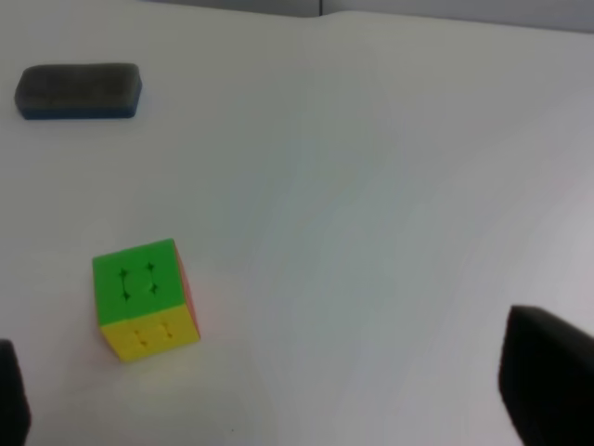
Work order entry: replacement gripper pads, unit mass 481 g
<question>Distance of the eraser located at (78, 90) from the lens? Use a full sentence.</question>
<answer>The distance from the camera to the eraser located at (78, 90) is 54.3cm.</answer>
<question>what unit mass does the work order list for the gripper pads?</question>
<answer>The work order lists a unit mass of 481 g.</answer>
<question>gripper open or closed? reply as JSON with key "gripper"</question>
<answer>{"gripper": "open"}</answer>
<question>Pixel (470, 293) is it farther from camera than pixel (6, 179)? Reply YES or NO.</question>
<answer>NO</answer>
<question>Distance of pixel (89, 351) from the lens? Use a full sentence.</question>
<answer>Pixel (89, 351) has a depth from the camera of 39.5cm.</answer>
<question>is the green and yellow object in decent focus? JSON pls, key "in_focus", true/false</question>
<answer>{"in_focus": true}</answer>
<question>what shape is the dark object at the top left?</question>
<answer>Flat rectangular block</answer>
